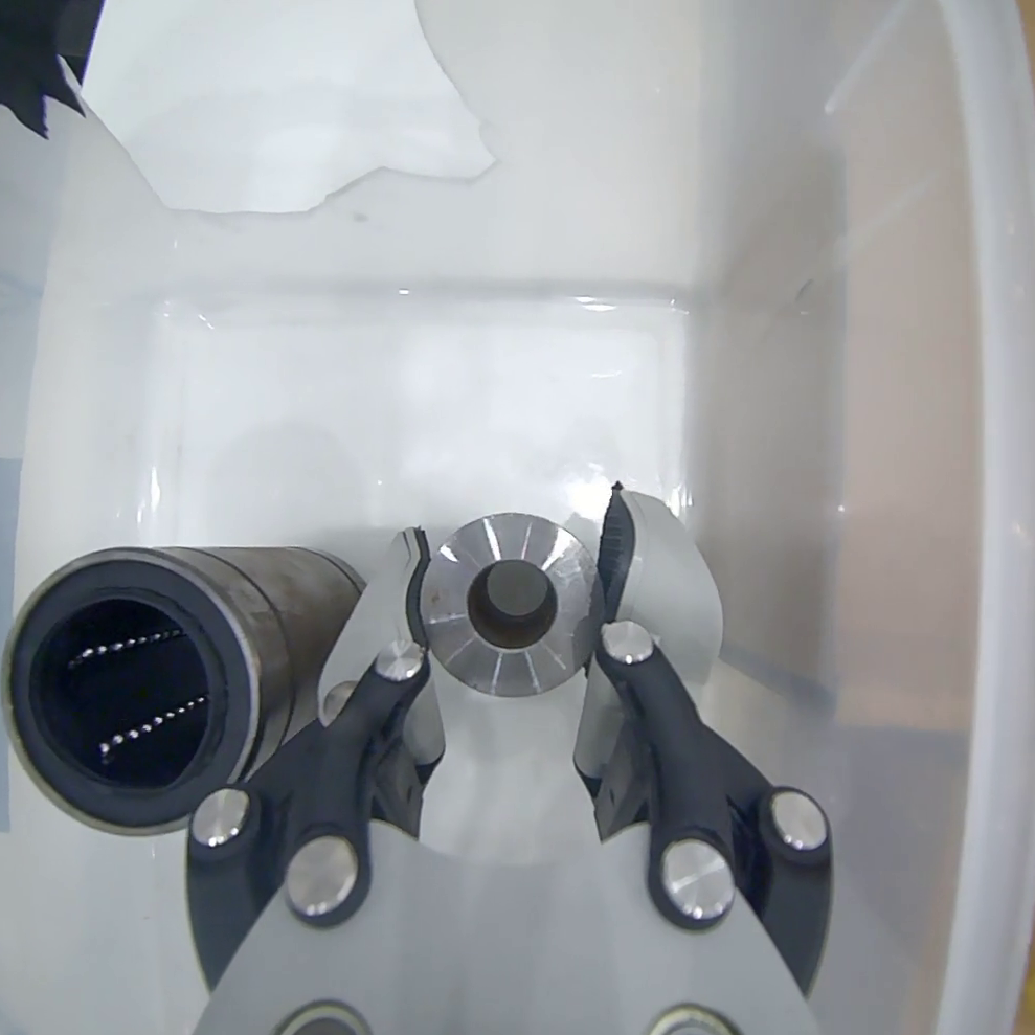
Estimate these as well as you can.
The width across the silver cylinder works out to 4 centimeters.
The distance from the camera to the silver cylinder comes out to 11 centimeters.
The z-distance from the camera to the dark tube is 11 centimeters.
